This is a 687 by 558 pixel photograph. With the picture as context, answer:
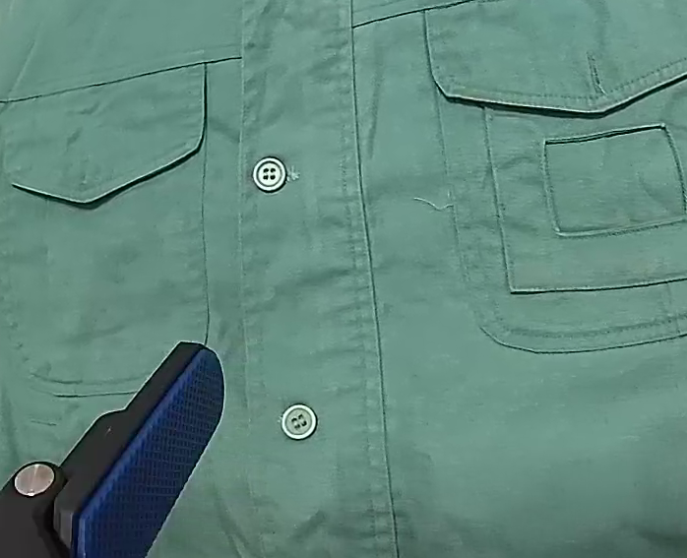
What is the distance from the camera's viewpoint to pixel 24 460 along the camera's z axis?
300mm

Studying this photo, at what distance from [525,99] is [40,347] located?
272mm

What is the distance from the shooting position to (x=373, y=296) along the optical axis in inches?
9.77

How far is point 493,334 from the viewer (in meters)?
0.230

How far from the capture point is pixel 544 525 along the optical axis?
0.690 ft

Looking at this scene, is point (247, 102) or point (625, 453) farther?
point (247, 102)

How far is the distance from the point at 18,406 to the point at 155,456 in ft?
0.843

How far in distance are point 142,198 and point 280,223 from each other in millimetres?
75

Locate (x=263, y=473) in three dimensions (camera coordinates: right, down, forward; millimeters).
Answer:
(-35, 80, 241)

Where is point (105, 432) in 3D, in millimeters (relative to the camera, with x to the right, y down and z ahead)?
(-41, 26, 95)

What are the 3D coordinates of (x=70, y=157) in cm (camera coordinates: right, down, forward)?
(-14.7, -5.7, 29.5)

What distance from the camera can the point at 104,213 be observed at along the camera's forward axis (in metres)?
0.288

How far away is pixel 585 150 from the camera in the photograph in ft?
0.729

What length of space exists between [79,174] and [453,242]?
7.63 inches

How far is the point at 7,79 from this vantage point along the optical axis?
0.311m

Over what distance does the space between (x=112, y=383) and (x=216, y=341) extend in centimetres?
6.6

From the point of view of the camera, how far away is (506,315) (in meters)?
0.230

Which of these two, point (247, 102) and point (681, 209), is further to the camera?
point (247, 102)

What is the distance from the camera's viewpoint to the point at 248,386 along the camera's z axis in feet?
0.853

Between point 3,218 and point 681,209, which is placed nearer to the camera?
point 681,209

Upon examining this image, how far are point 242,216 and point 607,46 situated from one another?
0.173m
